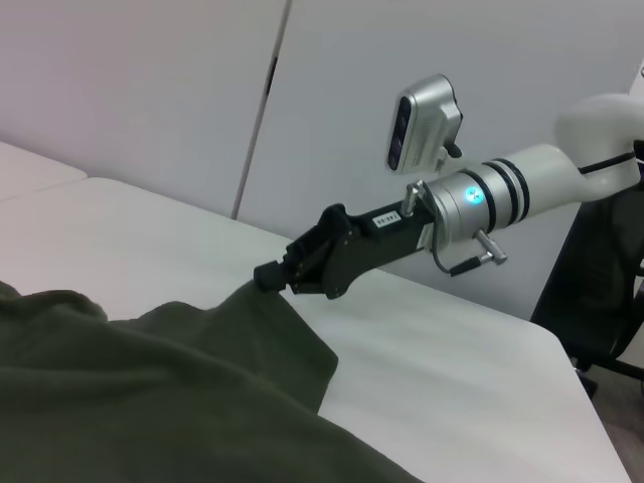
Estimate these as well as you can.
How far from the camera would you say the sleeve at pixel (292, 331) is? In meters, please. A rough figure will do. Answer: The camera is 0.45 m from the sleeve at pixel (292, 331).
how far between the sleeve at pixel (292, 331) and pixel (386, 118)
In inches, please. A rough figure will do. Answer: Best guess: 13 in.
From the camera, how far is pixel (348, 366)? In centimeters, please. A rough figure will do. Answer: About 48 cm from the camera.
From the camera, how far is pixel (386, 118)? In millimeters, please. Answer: The depth is 703 mm.
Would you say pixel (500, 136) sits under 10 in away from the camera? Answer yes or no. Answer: No.
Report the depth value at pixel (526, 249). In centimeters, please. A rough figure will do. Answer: It's roughly 73 cm from the lens.
